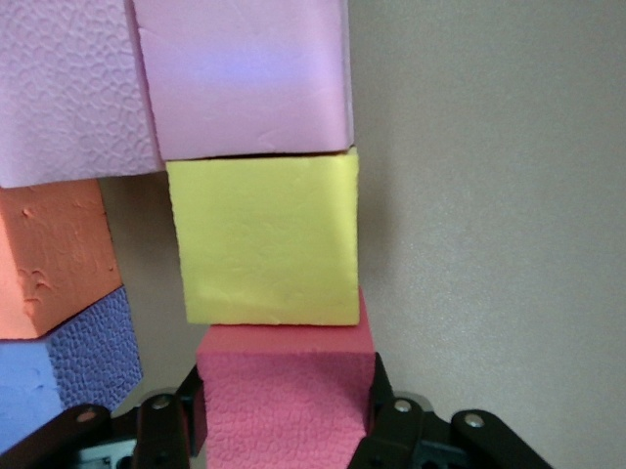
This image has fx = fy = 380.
The estimated width of the yellow block near x=266, y=225 is 61 mm.
Between the yellow block near x=266, y=225 and the blue-purple block near x=85, y=362, the object deeper in the scene is the blue-purple block.
Given the orange block near x=57, y=256 and the pale pink block near x=248, y=75, the farther one from the lens is the orange block.
